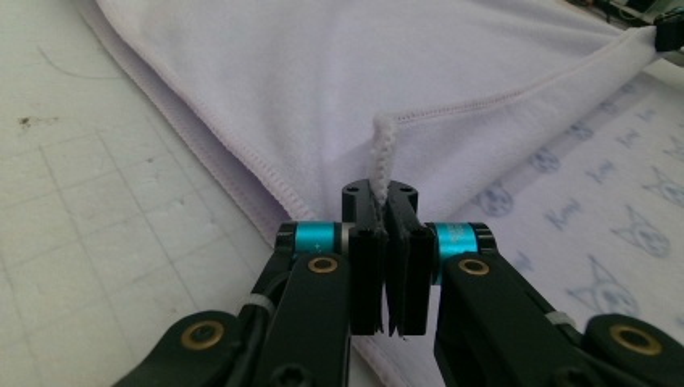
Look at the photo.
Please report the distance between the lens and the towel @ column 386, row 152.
4.7 inches.
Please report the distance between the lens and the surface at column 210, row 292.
4.4 inches.
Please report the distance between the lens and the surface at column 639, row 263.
6.4 inches.
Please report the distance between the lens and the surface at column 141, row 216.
4.9 inches.
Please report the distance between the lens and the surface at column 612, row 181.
7.8 inches.
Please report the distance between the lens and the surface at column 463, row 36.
10.5 inches.
